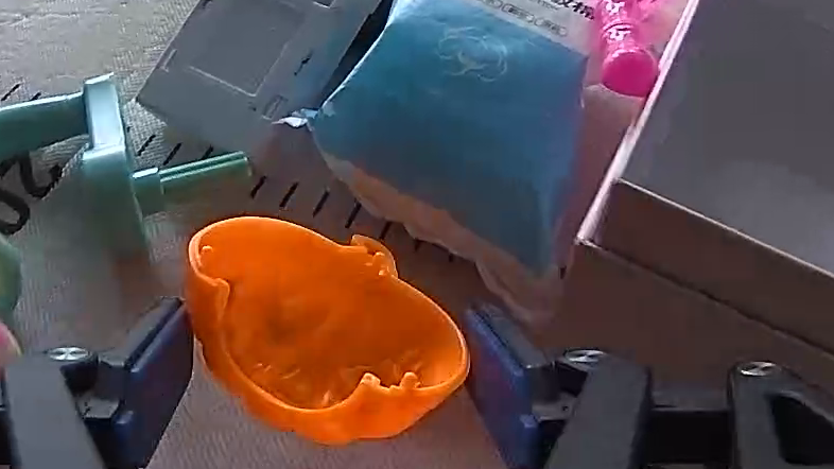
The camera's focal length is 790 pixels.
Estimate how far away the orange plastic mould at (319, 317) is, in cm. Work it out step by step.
Real size ≈ 3.5 cm
Endpoints: (237, 397), (390, 251)
Size in the image = √((390 − 237)² + (397 − 251)²) = 211 px
Depth = focal length × real size / size in the image = 790 × 3.5 / 211 = 13.1 cm
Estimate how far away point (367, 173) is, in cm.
19.4
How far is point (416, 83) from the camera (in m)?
0.193
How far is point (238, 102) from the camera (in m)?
0.218
